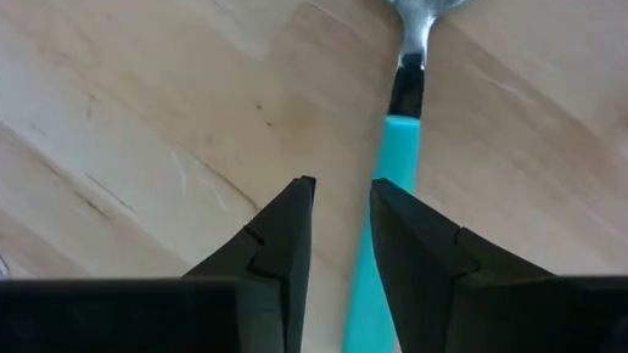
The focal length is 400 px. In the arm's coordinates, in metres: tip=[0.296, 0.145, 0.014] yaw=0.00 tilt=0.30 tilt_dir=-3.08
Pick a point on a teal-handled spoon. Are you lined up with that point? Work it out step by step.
Teal-handled spoon: pixel (401, 123)
Going straight down, the gripper lands at: (367, 158)
Gap right in the image ≈ 0.011 m
Gap up in the image ≈ 0.018 m
Image right, in the arm's axes = (cos(yaw), sin(yaw)) = (cos(0.00), sin(0.00)) = (1.000, 0.000)
Image up, in the arm's axes = (-sin(yaw), cos(yaw)) = (0.000, 1.000)
Move = gap right · image right + gap up · image up = 0.011 · (1.000, 0.000) + 0.018 · (0.000, 1.000) = (0.011, 0.018) m
New position = tip + move = (0.296, 0.145) + (0.011, 0.018) = (0.307, 0.163) m
Distance to move = √(0.011² + 0.018²) = 0.021 m
Lined up (within 0.02 m)? 0.021 ≥ 0.02, so no
